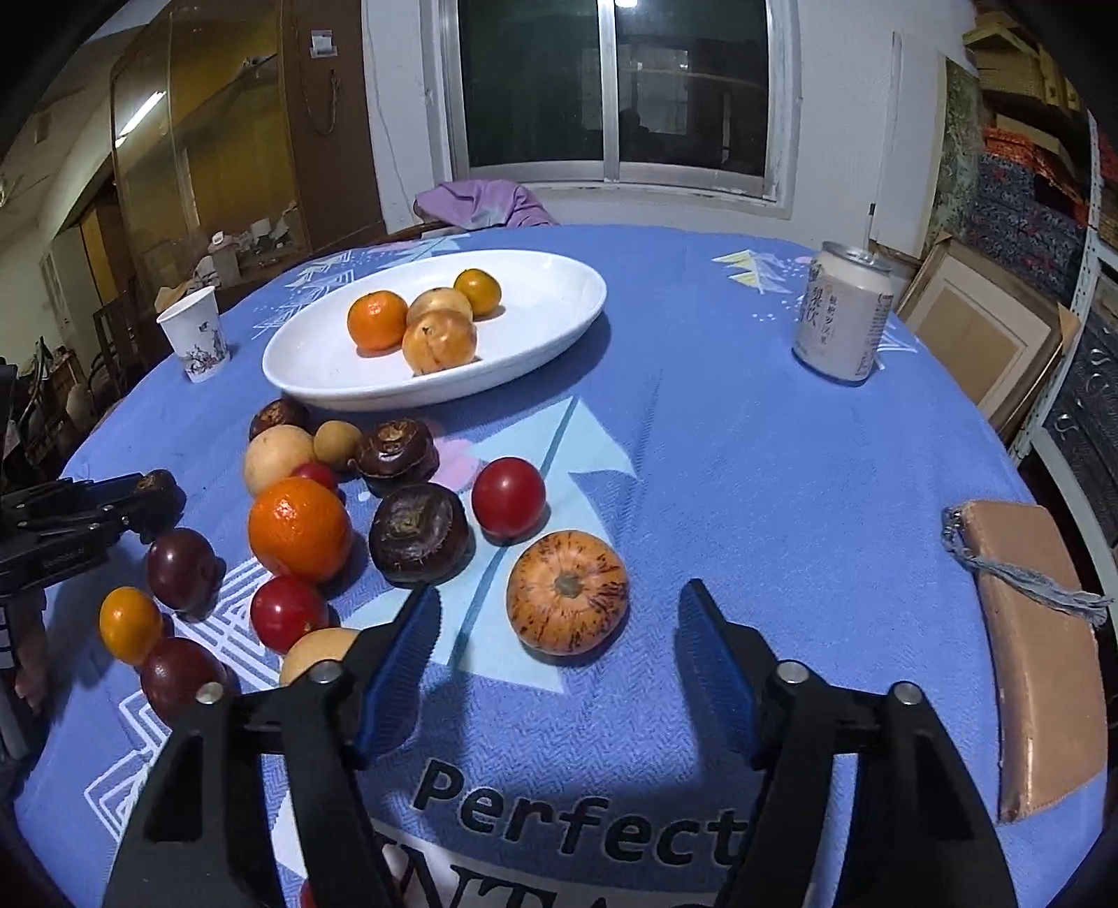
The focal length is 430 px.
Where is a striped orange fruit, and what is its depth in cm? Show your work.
Location: (567, 600)
Edge pixels: (567, 529), (567, 657)
Size in the image = 657 - 529 = 128 px
Real size: about 4.0 cm
Distance from the camera = focal length * real size / size in the image = 430 * 4.0 / 128 = 13.4 cm
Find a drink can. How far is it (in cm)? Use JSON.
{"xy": [843, 315], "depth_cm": 22.1}
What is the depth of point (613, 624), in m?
0.13
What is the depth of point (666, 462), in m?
0.20
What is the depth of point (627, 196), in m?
1.14
